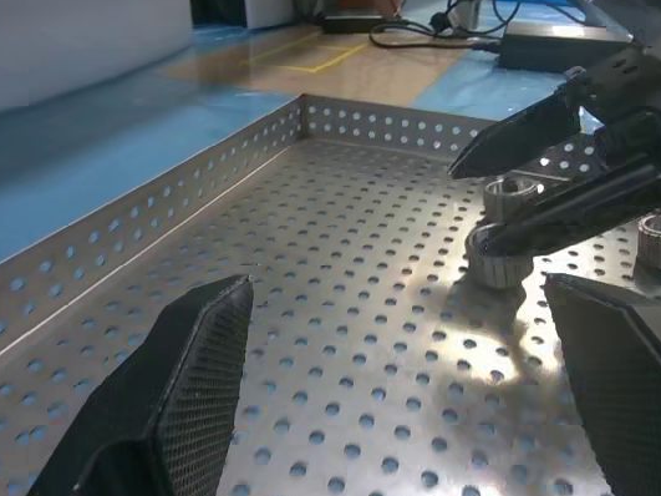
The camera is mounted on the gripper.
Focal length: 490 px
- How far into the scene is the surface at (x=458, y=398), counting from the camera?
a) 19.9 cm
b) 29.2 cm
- a
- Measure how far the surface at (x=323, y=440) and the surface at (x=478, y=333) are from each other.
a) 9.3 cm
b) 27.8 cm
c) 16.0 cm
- a
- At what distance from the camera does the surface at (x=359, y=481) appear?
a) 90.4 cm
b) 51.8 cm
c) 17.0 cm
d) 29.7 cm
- c
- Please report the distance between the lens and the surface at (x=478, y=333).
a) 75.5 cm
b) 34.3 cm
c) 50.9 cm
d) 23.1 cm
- d
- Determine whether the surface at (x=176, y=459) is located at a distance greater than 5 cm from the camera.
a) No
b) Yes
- b
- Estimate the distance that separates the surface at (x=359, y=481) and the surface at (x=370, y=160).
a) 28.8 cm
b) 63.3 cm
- a
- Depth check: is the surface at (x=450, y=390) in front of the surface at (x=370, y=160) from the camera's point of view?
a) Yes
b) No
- a
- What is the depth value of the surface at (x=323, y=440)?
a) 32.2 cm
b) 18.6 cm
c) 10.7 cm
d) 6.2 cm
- b
